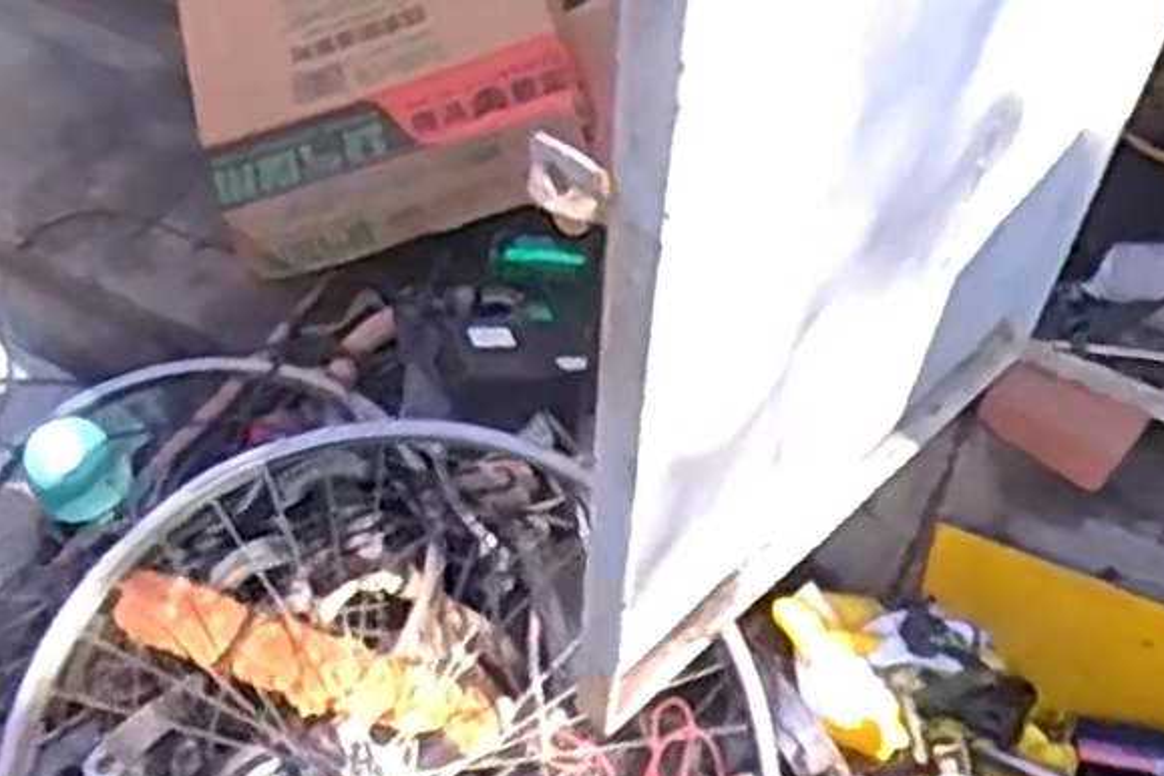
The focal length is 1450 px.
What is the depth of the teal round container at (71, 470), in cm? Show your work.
Endpoints: (23, 470), (132, 470)
True size ≈ 10.8 cm
Apparent size = 132 - 23 = 109 px
Depth = focal length * true size / apparent size = 1450 * 10.8 / 109 = 143.7 cm
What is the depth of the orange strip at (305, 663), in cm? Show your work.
Endpoints: (117, 592), (498, 743)
True size ≈ 32.9 cm
Apparent size = sqrt((498 - 117)^2 + (743 - 592)^2) = 410 px
Depth = focal length * true size / apparent size = 1450 * 32.9 / 410 = 116.4 cm
